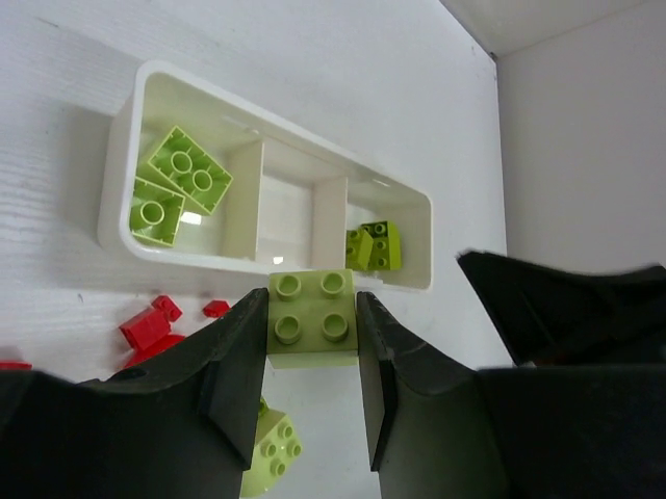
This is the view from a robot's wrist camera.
**Say whether the surface at column 280, row 400 sits closer to the lens than the surface at column 201, row 394 does. Answer in JSON.**
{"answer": false}

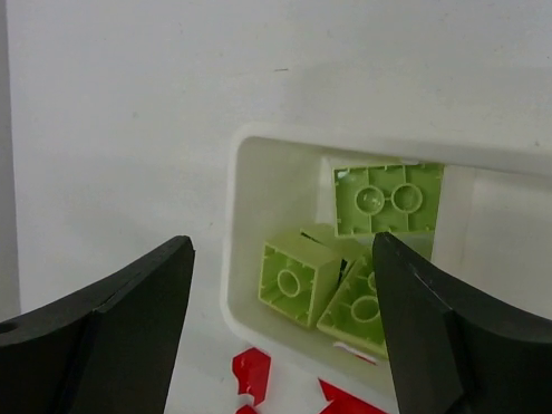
**Say whether the surface at column 344, row 70 sits closer to the lens than the surface at column 520, row 295 does. Answer in JSON.**
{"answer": false}

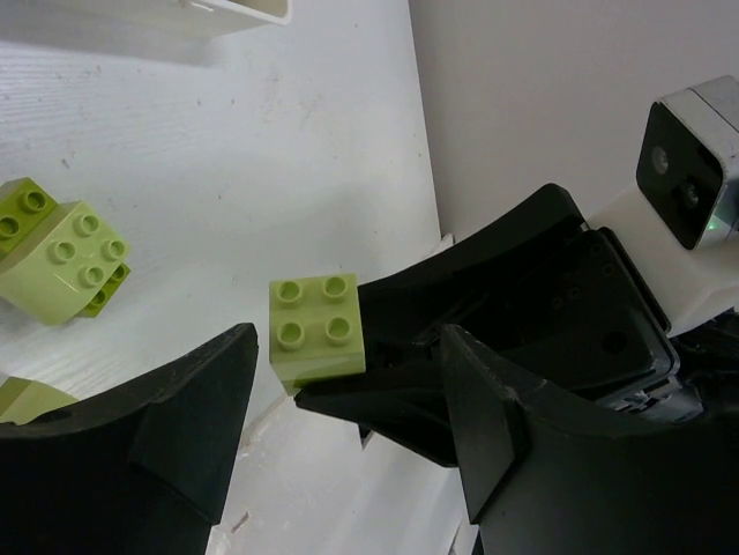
**Say whether the surface at column 543, row 219 sits closer to the lens than the surface at column 626, row 119 does. Answer in JSON.**
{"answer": true}

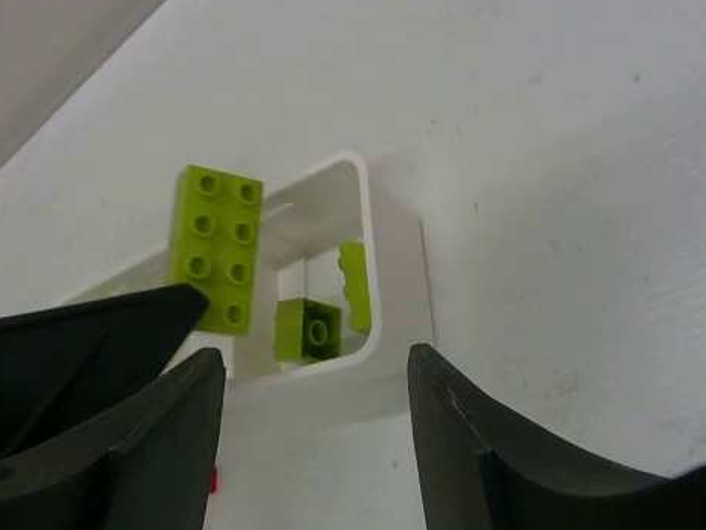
**Say whether the surface at column 220, row 216 sits closer to the lens than the surface at column 6, row 57 does. Answer in JSON.**
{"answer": true}

